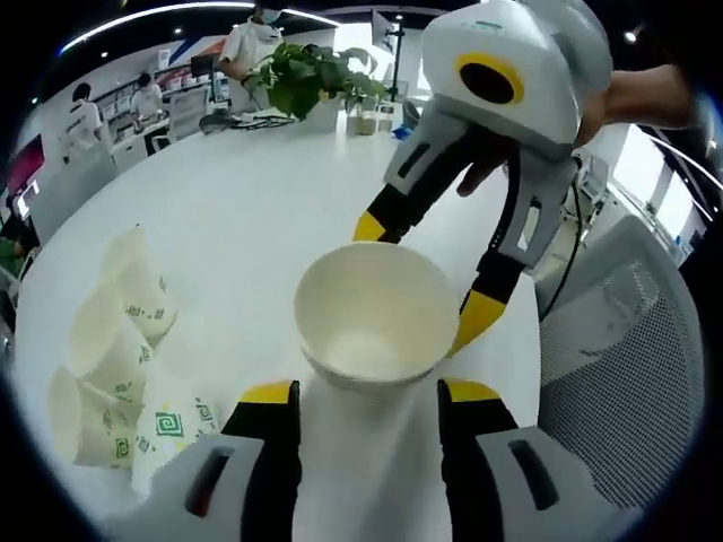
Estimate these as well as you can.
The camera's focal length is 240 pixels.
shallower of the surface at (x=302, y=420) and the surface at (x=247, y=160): surface at (x=302, y=420)
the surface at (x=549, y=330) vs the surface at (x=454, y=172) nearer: surface at (x=454, y=172)
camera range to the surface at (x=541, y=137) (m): 0.072
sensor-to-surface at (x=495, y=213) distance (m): 0.375
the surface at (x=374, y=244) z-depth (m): 0.120
